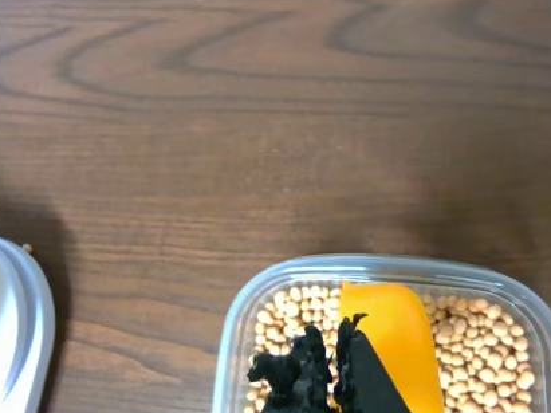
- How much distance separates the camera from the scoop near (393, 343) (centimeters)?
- It's about 13.8 cm away.
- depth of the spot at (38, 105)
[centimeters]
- About 39.5 cm from the camera.
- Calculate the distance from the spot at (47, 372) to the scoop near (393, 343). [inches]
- approx 10.9 in
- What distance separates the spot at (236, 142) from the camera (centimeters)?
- 33.3 cm or so.
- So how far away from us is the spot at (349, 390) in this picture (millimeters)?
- I'd estimate 70 mm.
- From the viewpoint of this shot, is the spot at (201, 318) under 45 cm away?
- yes
